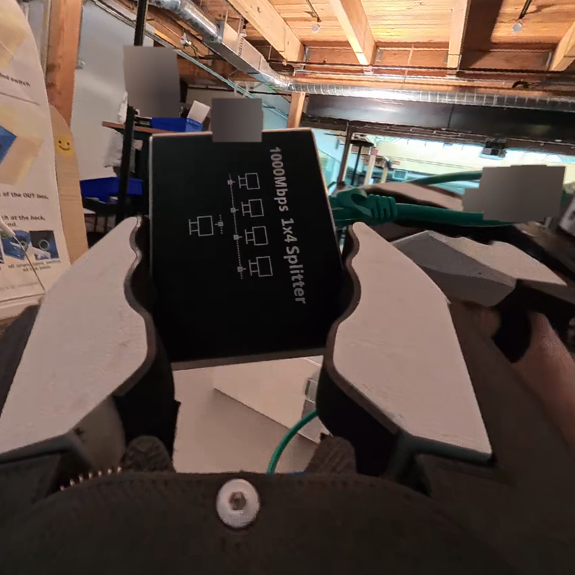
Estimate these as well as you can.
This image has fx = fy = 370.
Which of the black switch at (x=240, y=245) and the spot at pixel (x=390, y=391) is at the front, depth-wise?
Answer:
spot at pixel (x=390, y=391)
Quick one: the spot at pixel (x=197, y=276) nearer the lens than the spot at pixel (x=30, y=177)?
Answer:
yes
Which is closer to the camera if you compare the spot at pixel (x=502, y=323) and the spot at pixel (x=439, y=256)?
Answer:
spot at pixel (x=439, y=256)
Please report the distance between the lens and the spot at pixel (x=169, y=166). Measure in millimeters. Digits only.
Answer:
120
